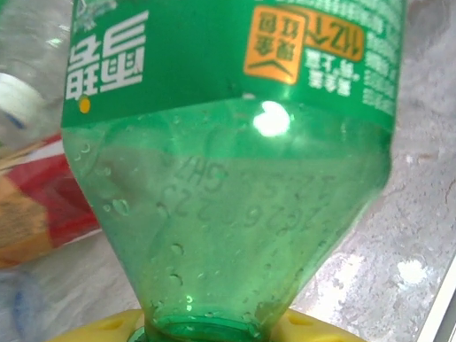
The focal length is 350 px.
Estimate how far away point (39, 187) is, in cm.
16.5
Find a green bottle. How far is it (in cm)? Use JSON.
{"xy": [228, 120], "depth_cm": 4.7}
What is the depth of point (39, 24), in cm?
20.1
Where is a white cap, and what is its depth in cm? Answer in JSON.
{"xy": [10, 93], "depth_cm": 19.7}
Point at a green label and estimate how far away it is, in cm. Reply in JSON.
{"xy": [204, 30], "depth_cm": 4.7}
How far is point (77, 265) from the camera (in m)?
0.216
